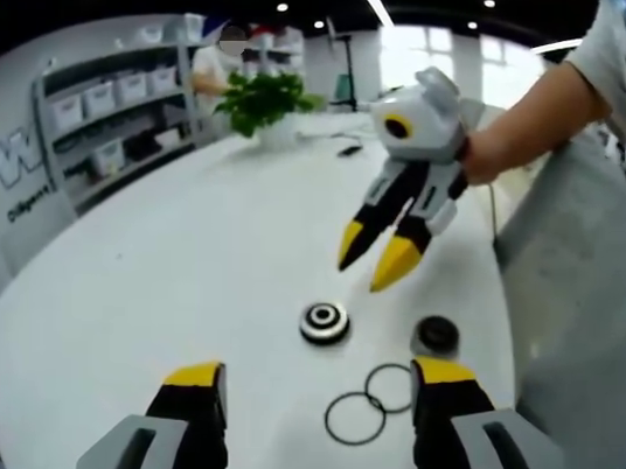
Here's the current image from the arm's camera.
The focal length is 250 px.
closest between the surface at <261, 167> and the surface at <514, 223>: The surface at <514, 223>.
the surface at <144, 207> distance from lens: 557mm.
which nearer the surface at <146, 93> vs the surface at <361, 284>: The surface at <361, 284>.
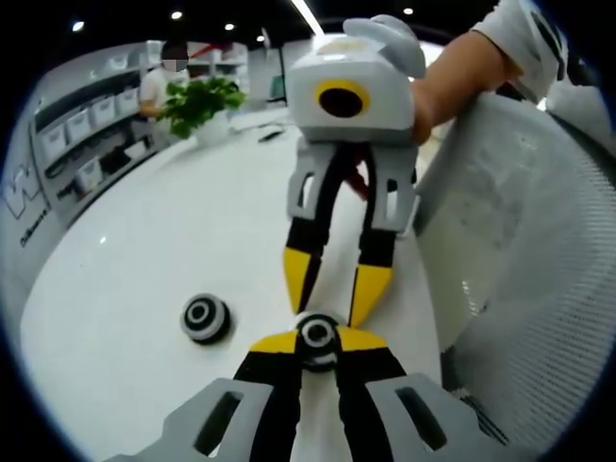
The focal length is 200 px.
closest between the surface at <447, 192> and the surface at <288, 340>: The surface at <288, 340>.
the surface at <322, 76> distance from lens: 77mm.
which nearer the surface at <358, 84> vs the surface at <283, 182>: The surface at <358, 84>.
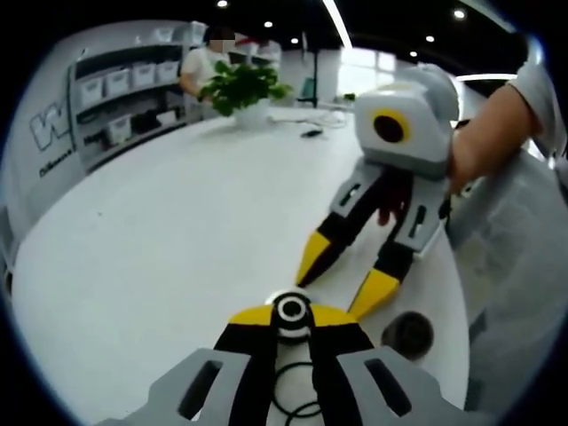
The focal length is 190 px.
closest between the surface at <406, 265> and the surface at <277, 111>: The surface at <406, 265>.
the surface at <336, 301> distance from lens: 143mm.
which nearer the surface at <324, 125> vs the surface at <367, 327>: The surface at <367, 327>.
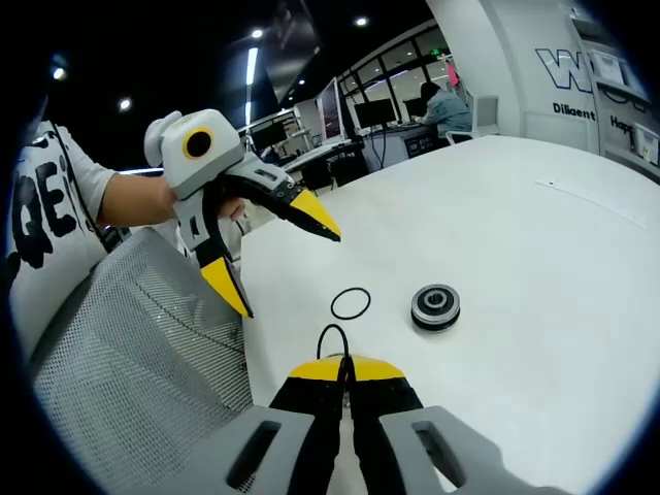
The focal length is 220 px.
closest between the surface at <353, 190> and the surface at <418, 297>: The surface at <418, 297>.
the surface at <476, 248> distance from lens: 220mm.
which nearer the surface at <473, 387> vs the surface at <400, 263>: The surface at <473, 387>.
